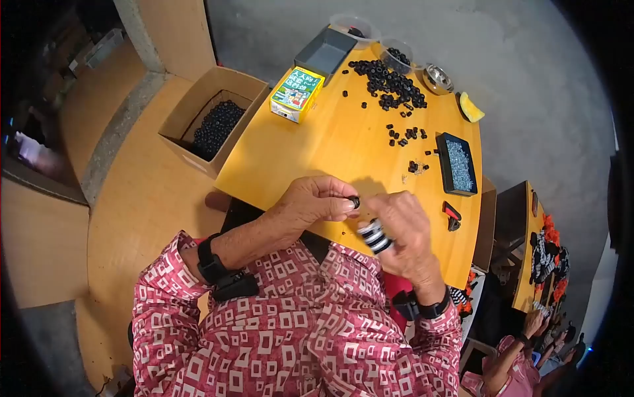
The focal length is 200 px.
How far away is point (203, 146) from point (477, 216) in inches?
39.95

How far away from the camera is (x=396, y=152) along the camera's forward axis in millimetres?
386

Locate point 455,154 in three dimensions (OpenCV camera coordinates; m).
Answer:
(0.359, -0.119, 0.413)

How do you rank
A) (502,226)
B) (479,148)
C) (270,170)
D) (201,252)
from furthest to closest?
(502,226) → (479,148) → (270,170) → (201,252)

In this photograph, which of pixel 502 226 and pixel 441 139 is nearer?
pixel 441 139

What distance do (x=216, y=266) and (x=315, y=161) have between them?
0.762ft

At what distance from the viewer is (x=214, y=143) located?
2.553ft

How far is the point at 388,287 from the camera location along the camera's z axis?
39.1 centimetres

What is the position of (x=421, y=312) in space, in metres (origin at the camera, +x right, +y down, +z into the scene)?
(0.184, 0.188, 0.271)

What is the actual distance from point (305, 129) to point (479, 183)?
0.500 metres

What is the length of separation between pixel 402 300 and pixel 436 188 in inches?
9.87

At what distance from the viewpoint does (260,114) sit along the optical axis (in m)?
0.345

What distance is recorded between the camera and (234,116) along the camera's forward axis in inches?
31.67

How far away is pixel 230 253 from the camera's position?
0.232 metres

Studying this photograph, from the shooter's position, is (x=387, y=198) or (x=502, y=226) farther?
(x=502, y=226)

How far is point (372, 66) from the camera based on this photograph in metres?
0.413

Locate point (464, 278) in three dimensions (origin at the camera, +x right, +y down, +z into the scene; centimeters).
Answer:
(36.7, 18.7, 36.8)

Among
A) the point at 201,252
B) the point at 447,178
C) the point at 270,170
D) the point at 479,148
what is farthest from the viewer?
the point at 479,148

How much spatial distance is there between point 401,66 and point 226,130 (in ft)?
2.356

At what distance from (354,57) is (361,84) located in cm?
9.5

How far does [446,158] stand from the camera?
1.276 ft

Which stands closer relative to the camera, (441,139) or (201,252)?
(201,252)

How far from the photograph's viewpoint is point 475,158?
0.454 metres
